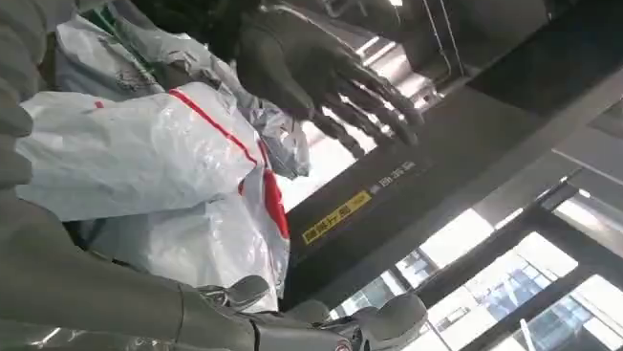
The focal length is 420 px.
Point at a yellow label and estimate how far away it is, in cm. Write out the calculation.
Location: (354, 204)
Endpoints: (304, 240), (368, 193)
Size in pixels = sqrt((368 - 304)**2 + (240 - 193)**2) = 79 px
True size ~ 9.1 cm
Depth = focal length * true size / size in pixels = 420 * 9.1 / 79 = 48.4 cm
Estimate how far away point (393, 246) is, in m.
0.420
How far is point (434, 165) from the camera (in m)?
0.453
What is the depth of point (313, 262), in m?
0.446
